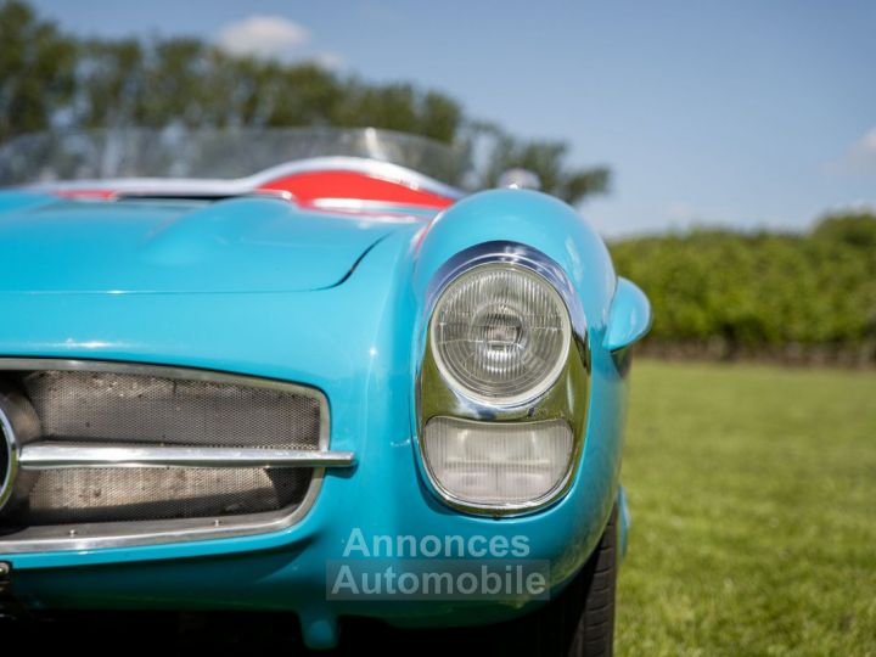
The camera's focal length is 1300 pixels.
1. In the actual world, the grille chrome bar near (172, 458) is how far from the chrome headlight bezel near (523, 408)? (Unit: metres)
~0.47 m
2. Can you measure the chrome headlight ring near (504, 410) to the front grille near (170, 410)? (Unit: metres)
~0.45 m
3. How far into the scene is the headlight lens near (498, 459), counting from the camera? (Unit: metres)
~1.68 m
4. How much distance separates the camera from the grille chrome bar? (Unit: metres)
~1.70 m
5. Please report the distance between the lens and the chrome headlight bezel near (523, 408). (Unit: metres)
~1.67 m
